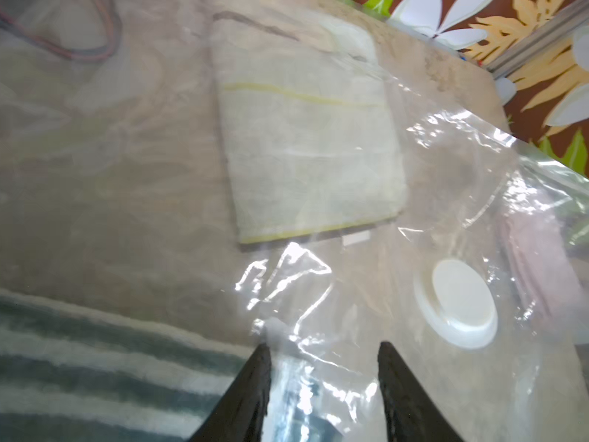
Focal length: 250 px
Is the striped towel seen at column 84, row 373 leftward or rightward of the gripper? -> left
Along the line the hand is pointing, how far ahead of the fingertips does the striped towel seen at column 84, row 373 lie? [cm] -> roughly 1.7 cm
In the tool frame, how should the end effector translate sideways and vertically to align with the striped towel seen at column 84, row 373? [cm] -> left by 12.6 cm, down by 3.6 cm
